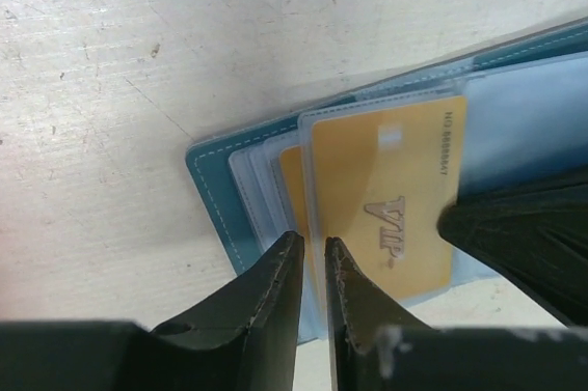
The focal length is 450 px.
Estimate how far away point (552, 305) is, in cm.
15.4
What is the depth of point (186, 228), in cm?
16.0
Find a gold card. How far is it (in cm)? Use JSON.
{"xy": [386, 151], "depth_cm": 15.2}
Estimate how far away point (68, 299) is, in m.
0.161
